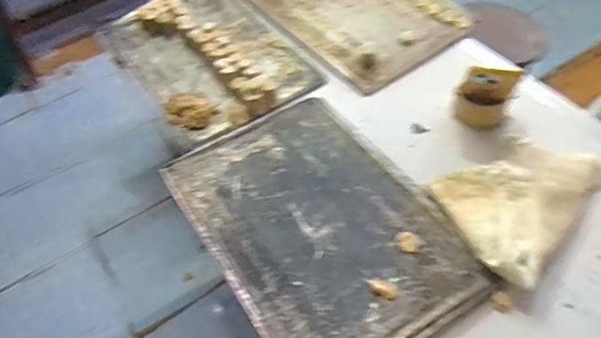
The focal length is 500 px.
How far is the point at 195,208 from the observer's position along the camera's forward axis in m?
0.823

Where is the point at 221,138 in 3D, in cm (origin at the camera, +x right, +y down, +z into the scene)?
(-14.9, -5.9, 93.2)

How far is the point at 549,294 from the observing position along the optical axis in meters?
0.761

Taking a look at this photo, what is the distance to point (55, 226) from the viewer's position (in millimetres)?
1842

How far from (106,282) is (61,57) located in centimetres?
140.5

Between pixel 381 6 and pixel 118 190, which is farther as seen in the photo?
pixel 118 190

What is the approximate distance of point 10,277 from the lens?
170.2 centimetres

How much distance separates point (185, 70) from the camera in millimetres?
1066

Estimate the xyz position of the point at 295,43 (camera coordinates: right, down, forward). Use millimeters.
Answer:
(-14, -281, 1121)

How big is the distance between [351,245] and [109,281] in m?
1.174

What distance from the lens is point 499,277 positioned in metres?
0.758

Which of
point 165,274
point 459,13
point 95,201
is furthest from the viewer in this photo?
point 95,201

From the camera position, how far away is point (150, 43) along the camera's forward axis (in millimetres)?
1145

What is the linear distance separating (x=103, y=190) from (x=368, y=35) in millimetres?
1248

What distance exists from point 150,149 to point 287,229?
1221 mm

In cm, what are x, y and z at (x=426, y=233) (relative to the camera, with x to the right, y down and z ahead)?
(19.0, 9.9, 80.5)

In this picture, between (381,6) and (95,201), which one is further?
(95,201)

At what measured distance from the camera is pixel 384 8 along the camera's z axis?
1.165 m

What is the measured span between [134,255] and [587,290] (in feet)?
4.496

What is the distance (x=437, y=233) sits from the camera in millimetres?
806

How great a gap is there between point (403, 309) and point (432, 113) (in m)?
0.407

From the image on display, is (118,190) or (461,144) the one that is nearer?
(461,144)

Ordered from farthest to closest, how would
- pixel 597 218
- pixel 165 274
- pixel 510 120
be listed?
pixel 165 274
pixel 510 120
pixel 597 218
